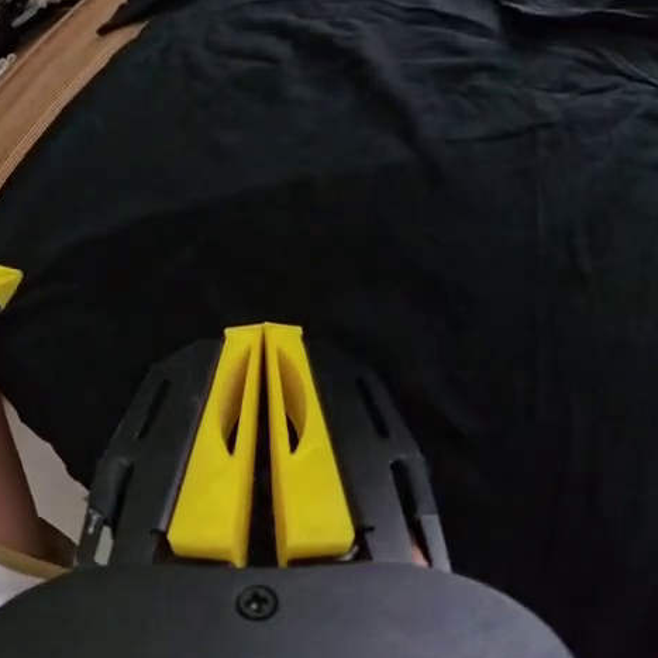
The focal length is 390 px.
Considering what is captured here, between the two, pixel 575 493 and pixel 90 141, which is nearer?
pixel 575 493

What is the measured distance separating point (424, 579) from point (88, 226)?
0.34 m

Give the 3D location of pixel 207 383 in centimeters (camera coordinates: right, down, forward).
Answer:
(-2.8, 1.3, 8.9)

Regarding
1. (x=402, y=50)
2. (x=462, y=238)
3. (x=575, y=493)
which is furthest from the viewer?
(x=402, y=50)

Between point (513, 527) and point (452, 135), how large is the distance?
0.21 m

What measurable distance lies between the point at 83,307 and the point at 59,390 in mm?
68

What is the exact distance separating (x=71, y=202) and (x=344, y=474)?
357mm

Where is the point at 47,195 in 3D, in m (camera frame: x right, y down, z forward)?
(-0.283, -0.133, 0.319)

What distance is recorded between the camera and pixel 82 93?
1.287 feet

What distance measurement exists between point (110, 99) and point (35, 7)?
0.90 metres

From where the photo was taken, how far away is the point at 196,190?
259 mm

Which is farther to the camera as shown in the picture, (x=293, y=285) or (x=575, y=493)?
(x=293, y=285)

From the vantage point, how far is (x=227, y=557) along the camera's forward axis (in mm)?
59

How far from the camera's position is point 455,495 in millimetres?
162

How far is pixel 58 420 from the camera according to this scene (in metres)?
0.25

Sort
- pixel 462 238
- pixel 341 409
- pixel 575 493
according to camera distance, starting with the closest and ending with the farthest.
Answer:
pixel 341 409 < pixel 575 493 < pixel 462 238

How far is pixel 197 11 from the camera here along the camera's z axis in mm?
389

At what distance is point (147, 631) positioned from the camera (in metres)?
0.04

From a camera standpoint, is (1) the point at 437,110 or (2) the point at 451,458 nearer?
(2) the point at 451,458

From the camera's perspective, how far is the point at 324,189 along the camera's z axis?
0.756 ft

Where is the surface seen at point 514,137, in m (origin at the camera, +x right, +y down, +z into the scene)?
(0.116, -0.110, 0.211)

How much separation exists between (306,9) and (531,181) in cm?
30.4

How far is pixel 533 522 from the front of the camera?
0.15 metres
